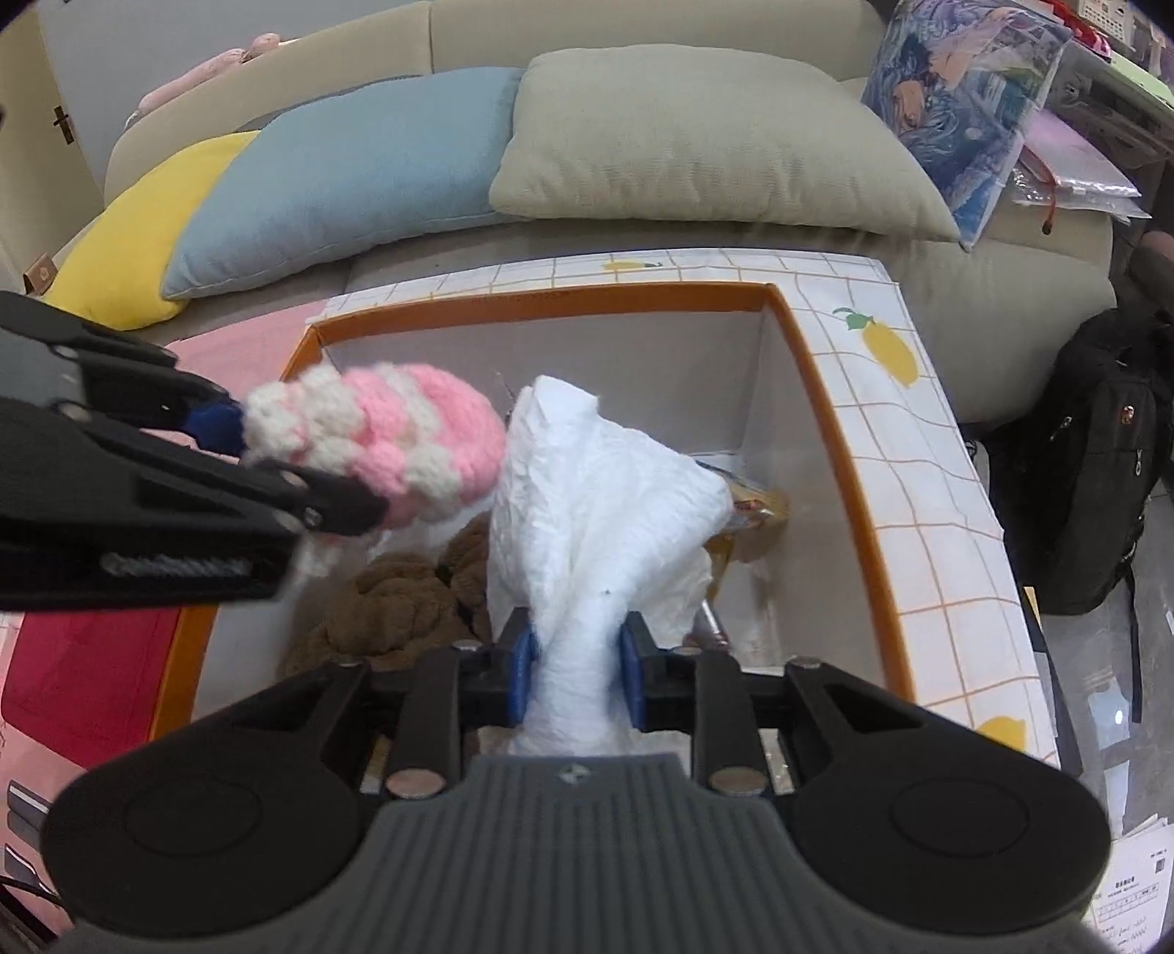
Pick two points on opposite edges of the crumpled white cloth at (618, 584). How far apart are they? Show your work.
True span ≈ 6.0 cm
Endpoints: (489, 558), (701, 601)
Span in pixels = √((701 − 489)² + (601 − 558)²) = 216 px
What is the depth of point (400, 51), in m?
0.81
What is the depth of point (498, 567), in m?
0.14
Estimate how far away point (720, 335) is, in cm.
23.5
